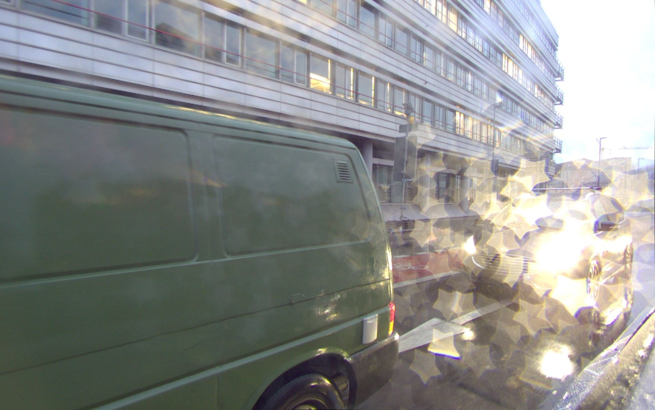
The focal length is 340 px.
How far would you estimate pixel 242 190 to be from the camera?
4.57ft

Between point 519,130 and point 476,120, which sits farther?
point 519,130

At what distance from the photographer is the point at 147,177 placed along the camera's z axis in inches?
50.8

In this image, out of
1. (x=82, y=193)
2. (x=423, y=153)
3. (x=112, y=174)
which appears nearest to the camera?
(x=82, y=193)

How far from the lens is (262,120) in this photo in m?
1.77

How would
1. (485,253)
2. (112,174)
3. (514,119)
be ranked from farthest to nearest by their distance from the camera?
(514,119) → (485,253) → (112,174)

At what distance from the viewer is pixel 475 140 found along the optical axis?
25078mm

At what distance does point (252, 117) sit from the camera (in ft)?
5.59

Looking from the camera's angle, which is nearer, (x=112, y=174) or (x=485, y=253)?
(x=112, y=174)

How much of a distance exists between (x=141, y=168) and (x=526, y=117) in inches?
1580

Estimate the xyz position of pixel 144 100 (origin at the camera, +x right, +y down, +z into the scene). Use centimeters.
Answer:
(-70, -38, 133)

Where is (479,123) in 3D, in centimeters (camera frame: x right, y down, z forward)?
(1199, -572, 2600)

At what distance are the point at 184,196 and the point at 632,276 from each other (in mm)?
8885

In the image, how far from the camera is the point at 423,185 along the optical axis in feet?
70.9

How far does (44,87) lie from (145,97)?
316 millimetres

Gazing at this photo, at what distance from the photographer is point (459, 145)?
23.2 m

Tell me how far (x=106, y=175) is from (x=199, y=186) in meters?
0.30

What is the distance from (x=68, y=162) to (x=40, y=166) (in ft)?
0.23

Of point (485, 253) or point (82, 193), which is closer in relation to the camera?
point (82, 193)

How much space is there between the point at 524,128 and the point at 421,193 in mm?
18798

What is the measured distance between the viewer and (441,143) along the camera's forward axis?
70.5 ft

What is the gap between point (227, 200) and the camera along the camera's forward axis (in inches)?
51.5

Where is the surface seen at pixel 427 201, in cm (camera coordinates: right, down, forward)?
(665, 0, 2152)
